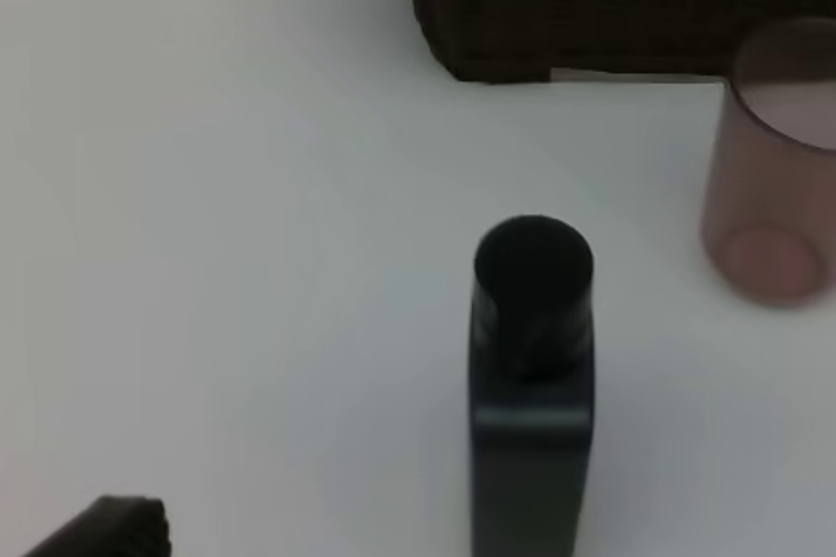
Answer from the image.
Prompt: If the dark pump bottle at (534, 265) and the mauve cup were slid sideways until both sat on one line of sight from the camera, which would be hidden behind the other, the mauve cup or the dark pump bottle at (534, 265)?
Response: The mauve cup

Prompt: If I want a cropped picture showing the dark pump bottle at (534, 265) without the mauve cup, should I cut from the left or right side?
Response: Right

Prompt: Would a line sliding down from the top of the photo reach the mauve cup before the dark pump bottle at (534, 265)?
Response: Yes

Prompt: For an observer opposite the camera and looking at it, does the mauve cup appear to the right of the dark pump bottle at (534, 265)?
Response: No

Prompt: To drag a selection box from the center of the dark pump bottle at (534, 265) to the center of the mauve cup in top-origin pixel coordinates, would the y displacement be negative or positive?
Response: Negative

